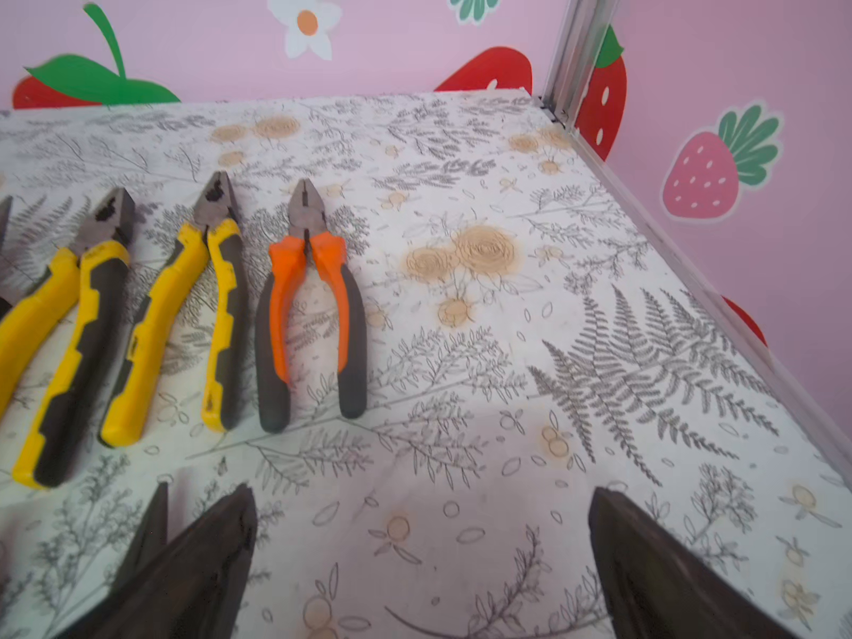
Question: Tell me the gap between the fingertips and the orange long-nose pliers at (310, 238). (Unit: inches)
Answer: Approx. 6.2 in.

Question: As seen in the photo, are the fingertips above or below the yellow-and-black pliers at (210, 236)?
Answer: Below.

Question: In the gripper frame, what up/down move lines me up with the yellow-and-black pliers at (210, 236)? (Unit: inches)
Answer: Up: 1.3 in.

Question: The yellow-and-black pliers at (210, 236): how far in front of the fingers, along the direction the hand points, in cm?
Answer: Approx. 14.2 cm.

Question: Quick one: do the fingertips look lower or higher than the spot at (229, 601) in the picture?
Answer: Higher.

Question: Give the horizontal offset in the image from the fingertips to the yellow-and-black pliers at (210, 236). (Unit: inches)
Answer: Left: 4.8 in.

